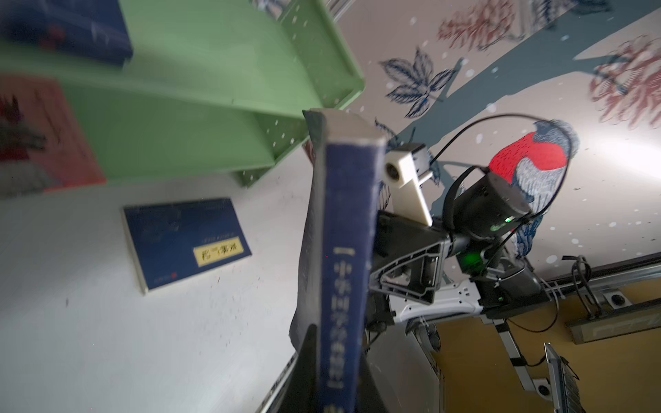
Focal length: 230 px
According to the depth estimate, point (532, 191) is 62.7 centimeters from the camera.
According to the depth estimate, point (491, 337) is 80.8 centimeters from the camera.
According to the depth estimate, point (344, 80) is 39.8 centimeters from the camera.
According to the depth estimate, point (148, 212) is 38.4 centimeters from the camera.
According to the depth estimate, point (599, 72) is 51.2 centimeters from the camera.
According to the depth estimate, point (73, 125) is 24.8 centimeters from the camera.
